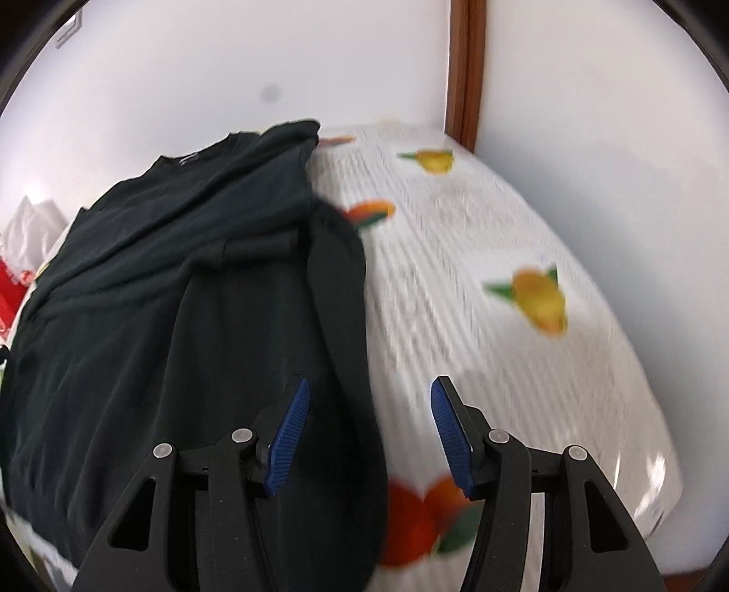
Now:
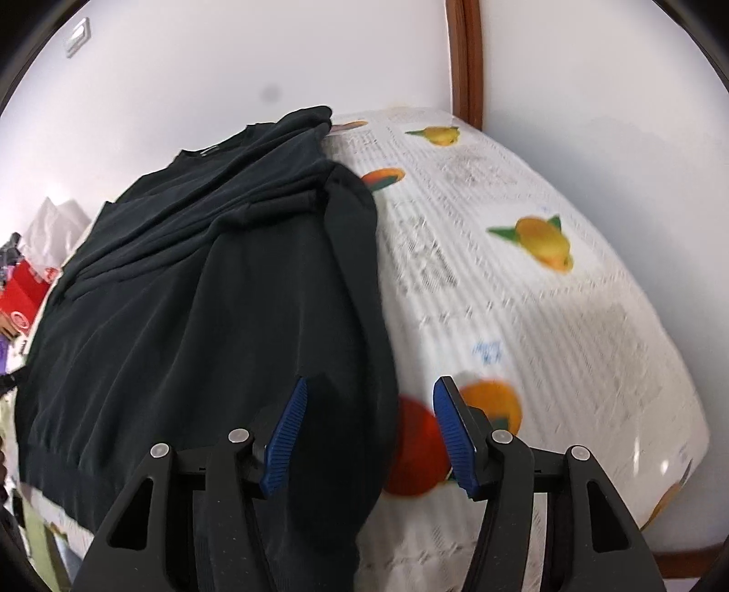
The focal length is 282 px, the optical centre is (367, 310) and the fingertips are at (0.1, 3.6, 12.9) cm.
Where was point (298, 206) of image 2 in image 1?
[278, 252]
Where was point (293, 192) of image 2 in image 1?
[273, 230]
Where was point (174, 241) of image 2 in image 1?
[148, 272]
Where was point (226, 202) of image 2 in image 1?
[202, 233]
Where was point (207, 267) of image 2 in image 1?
[180, 315]
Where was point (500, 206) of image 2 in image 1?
[496, 253]
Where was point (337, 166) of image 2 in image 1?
[322, 204]
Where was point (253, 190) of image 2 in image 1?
[230, 223]
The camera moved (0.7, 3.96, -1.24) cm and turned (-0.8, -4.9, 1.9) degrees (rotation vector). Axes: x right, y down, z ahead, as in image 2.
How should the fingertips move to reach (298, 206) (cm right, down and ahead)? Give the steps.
Same point in image 1: (278, 252)
Lens distortion: too large to triangulate
Depth by eye ≈ 21.1 cm
Right of the camera ≈ -5.6 cm
Down from the camera ≈ -8.4 cm
From the fingertips = (right, down, depth) - fingertips = (-5.6, -8.4, 21.1) - (0.1, 3.6, 12.9) = (-5.7, -12.0, 8.2) cm
Between the fingers? no
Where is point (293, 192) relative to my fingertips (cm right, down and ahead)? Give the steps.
Same point in image 1: (273, 230)
Lens distortion: too large to triangulate
Depth by eye ≈ 22.7 cm
Right of the camera ≈ -6.5 cm
Down from the camera ≈ -10.4 cm
From the fingertips = (right, down, depth) - fingertips = (-6.5, -10.4, 22.7) - (0.1, 3.6, 12.9) = (-6.6, -14.0, 9.8) cm
Between the fingers? no
